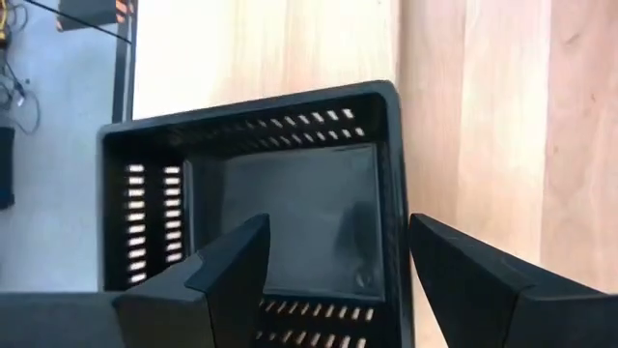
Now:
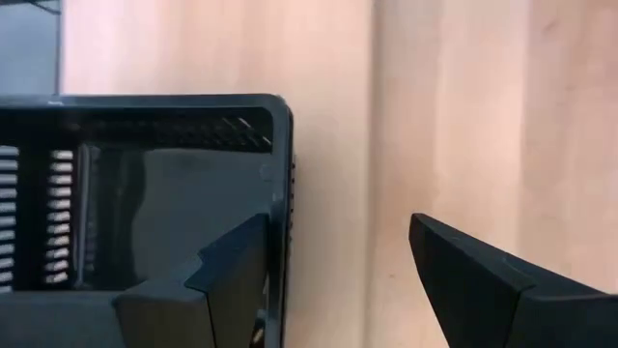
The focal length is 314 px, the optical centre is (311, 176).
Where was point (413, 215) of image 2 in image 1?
on the gripper
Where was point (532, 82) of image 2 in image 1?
[556, 93]
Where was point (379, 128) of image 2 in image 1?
[406, 135]
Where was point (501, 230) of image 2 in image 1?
[524, 233]
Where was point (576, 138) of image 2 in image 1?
[601, 146]
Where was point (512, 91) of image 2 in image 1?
[535, 101]
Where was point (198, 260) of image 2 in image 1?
on the gripper
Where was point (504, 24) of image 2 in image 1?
[528, 38]
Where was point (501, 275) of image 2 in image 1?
on the gripper
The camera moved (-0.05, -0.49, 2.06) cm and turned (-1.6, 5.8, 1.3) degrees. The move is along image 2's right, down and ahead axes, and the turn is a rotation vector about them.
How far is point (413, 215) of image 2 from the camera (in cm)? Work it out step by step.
In image 1: it moves with the camera, so can't triangulate
Estimated depth ~ 10.7 cm
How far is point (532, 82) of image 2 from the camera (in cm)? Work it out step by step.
In image 1: (556, 93)
Lens distortion: small
Corrected for the turn = (556, 93) rotated by (1.6, -5.8, -1.3) degrees = (508, 85)
Parallax in x = 508 - 532 = -24 px
Pixels from centre = 508 - 311 = 197 px
Depth = (focal length * move right - pixels from centre * move ahead) / parallax = (314 * (-0.05) - 197 * 2.06) / (-24) = (-15.7 - 405.82) / (-24) = -421.52 / (-24) = 17.6 cm
